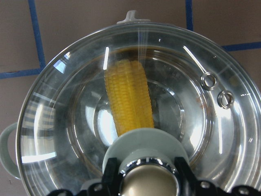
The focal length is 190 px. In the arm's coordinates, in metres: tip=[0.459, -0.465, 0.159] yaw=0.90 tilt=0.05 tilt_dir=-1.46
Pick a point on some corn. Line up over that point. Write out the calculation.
Corn: pixel (128, 95)
Where the gripper would land: (145, 167)
Error right in the image ~ -0.018 m
Error up in the image ~ 0.053 m
Image right, in the arm's axes = (cos(yaw), sin(yaw)) = (cos(0.90), sin(0.90)) = (0.622, 0.783)
Image up, in the arm's axes = (-sin(yaw), cos(yaw)) = (-0.783, 0.622)
Move = error right * image right + error up * image up = -0.018 * (0.622, 0.783) + 0.053 * (-0.783, 0.622) = (-0.053, 0.019) m
New position = tip + move = (0.459, -0.465) + (-0.053, 0.019) = (0.406, -0.446) m
Distance to move = sqrt((-0.053)**2 + 0.019**2) = 0.056 m
Already lined up (within 0.02 m)? 0.056 >= 0.02, so no
